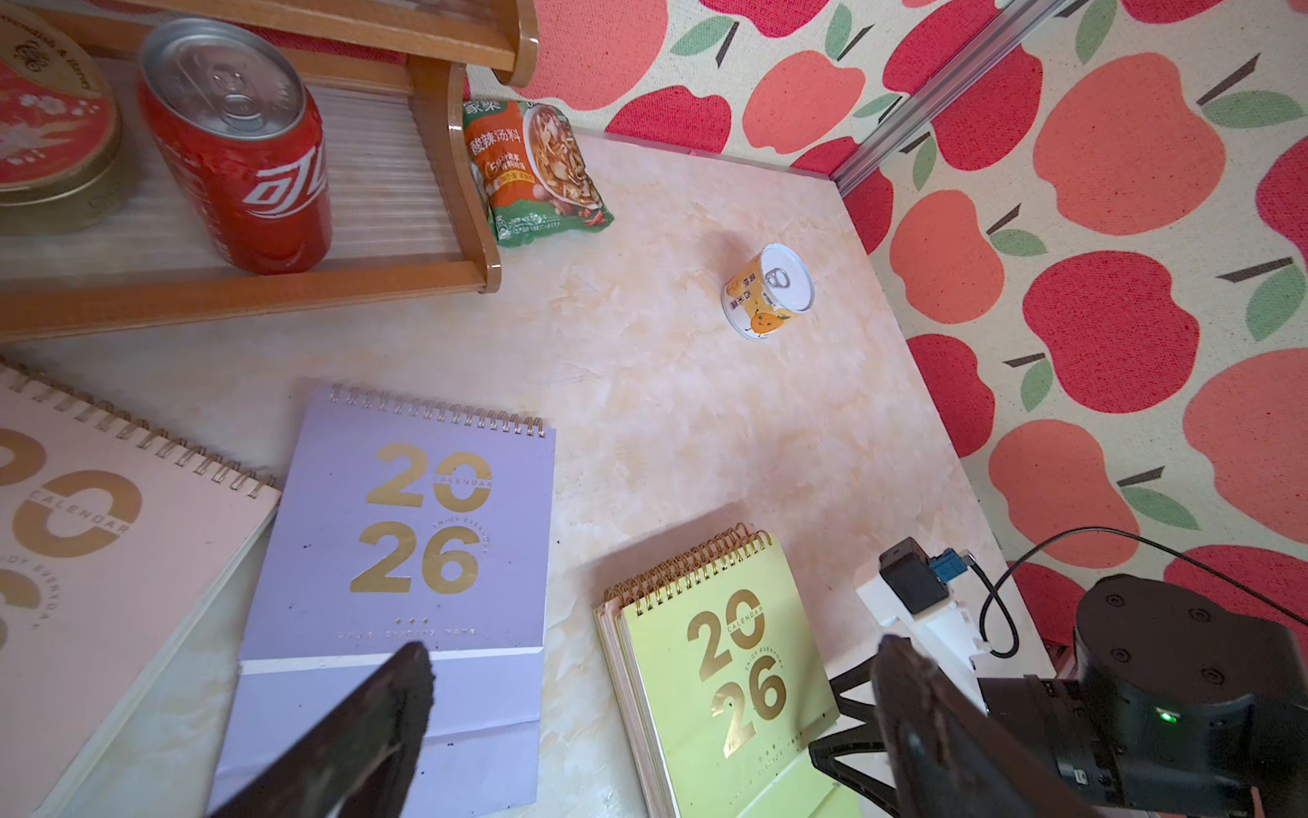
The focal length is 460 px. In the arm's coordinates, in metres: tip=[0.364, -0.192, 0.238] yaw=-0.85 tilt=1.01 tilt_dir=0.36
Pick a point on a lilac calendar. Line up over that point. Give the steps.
Lilac calendar: pixel (411, 529)
Going straight down, the gripper lands at: (462, 640)
Error right in the image ≈ -0.038 m
Error up in the image ≈ 0.055 m
Image right, in the arm's axes = (cos(yaw), sin(yaw)) = (cos(-0.85), sin(-0.85)) = (0.660, -0.751)
Image up, in the arm's axes = (-sin(yaw), cos(yaw)) = (0.751, 0.660)
Move = error right · image right + error up · image up = -0.038 · (0.660, -0.751) + 0.055 · (0.751, 0.660) = (0.016, 0.065) m
New position = tip + move = (0.364, -0.192) + (0.016, 0.065) = (0.380, -0.127) m
Length of the move = √(0.016² + 0.065²) = 0.067 m
Lined up to begin with (within 0.02 m)? 0.067 ≥ 0.02, so no
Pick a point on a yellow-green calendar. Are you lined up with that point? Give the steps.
Yellow-green calendar: pixel (710, 652)
Going straight down, the gripper lands at: (462, 640)
Error right in the image ≈ 0.149 m
Error up in the image ≈ -0.007 m
Image right, in the arm's axes = (cos(yaw), sin(yaw)) = (cos(-0.85), sin(-0.85)) = (0.660, -0.751)
Image up, in the arm's axes = (-sin(yaw), cos(yaw)) = (0.751, 0.660)
Move = error right · image right + error up · image up = 0.149 · (0.660, -0.751) + (-0.007) · (0.751, 0.660) = (0.093, -0.117) m
New position = tip + move = (0.364, -0.192) + (0.093, -0.117) = (0.457, -0.309) m
Length of the move = √(0.093² + (-0.117)²) = 0.149 m
Lined up (within 0.02 m)? 0.149 ≥ 0.02, so no
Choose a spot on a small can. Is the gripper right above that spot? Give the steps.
Small can: pixel (234, 120)
Going straight down, the gripper lands at: (462, 640)
Error right in the image ≈ -0.143 m
Error up in the image ≈ 0.188 m
Image right, in the arm's axes = (cos(yaw), sin(yaw)) = (cos(-0.85), sin(-0.85)) = (0.660, -0.751)
Image up, in the arm's axes = (-sin(yaw), cos(yaw)) = (0.751, 0.660)
Move = error right · image right + error up · image up = -0.143 · (0.660, -0.751) + 0.188 · (0.751, 0.660) = (0.047, 0.231) m
New position = tip + move = (0.364, -0.192) + (0.047, 0.231) = (0.411, 0.039) m
Length of the move = √(0.047² + 0.231²) = 0.236 m
Lined up (within 0.02 m)? 0.236 ≥ 0.02, so no
